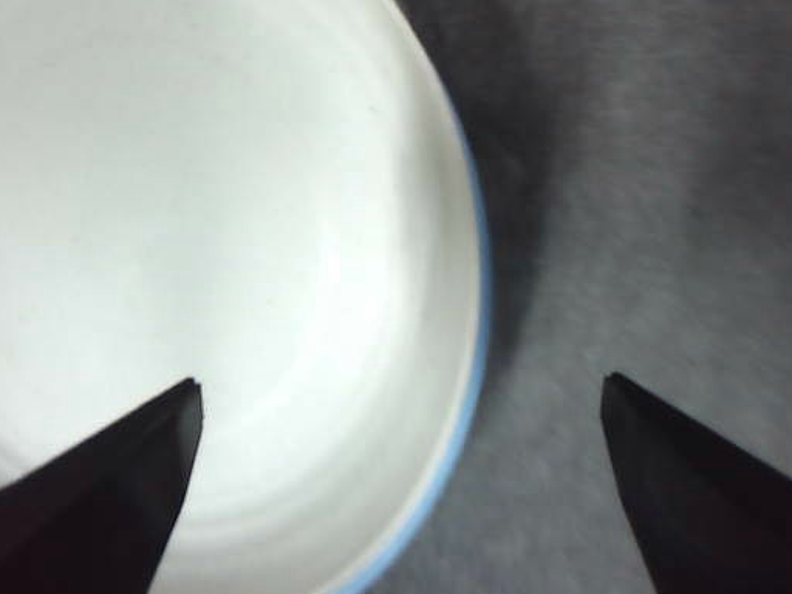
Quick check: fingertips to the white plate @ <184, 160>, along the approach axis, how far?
3.6 inches.
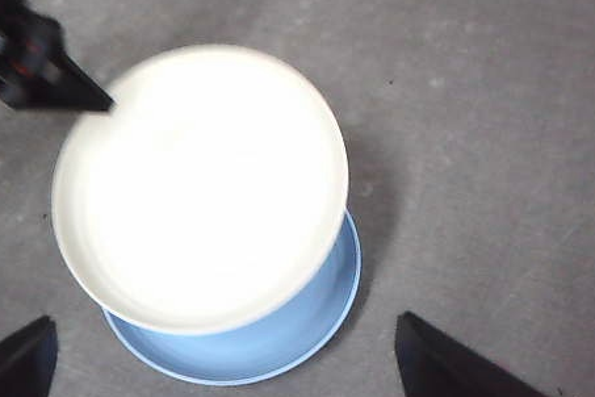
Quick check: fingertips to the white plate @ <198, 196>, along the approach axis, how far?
10.2 inches.
